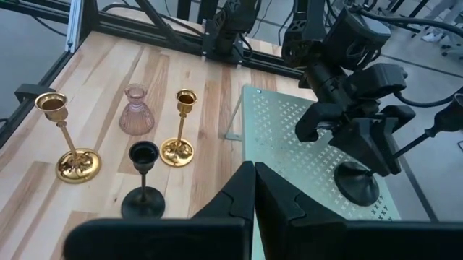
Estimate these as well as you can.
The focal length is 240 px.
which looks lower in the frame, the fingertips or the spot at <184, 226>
the spot at <184, 226>

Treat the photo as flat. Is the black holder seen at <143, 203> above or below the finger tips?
below

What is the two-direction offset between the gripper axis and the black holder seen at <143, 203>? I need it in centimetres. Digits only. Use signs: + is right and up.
-15.5, -18.6

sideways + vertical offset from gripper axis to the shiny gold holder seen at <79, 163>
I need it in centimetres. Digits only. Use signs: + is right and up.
-26.8, -13.3

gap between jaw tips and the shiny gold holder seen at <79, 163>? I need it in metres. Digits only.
0.393

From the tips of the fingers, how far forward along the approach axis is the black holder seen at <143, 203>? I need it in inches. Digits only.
8.6

